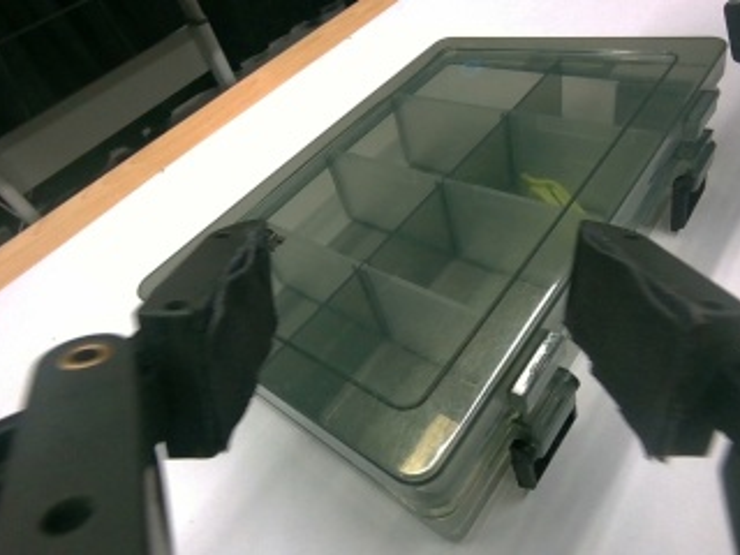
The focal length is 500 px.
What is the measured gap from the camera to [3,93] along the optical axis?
147.3cm

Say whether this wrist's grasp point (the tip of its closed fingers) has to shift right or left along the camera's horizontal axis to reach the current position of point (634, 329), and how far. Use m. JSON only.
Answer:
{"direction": "right", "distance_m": 0.030}

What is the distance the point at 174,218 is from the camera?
29.9 cm

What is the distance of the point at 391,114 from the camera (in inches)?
9.68

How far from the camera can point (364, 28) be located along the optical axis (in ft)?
1.428

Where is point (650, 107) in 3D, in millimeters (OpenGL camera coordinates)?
(96, 58, -167)

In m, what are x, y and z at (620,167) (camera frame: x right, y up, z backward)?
(0.077, 0.034, -0.151)

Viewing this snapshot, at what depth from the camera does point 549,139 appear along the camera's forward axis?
20.1 cm

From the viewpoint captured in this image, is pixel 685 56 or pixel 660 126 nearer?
pixel 660 126

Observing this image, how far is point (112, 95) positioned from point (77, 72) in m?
0.198

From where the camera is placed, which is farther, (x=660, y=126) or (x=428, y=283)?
(x=428, y=283)

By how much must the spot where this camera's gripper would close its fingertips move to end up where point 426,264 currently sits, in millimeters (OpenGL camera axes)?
(8, 7, -87)

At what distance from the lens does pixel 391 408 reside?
4.56 inches

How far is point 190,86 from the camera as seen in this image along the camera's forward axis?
172.7 centimetres

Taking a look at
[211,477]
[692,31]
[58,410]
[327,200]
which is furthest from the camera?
[692,31]

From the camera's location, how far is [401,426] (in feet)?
0.367

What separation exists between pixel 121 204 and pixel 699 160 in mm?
317

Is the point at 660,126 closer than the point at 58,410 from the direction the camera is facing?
No

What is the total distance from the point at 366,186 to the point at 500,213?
0.068m

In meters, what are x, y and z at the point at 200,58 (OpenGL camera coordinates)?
(-0.571, 0.737, -1.706)

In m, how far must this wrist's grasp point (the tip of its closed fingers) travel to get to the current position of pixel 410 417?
0.030

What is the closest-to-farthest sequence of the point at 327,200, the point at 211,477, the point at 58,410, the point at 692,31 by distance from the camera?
the point at 58,410, the point at 211,477, the point at 327,200, the point at 692,31

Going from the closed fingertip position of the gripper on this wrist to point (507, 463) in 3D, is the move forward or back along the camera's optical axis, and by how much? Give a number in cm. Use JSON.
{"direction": "forward", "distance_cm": 2.7}

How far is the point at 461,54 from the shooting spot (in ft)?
0.834

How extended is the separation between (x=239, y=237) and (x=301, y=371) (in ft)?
0.153

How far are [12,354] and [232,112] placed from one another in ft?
0.865

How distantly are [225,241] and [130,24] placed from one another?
1878 mm
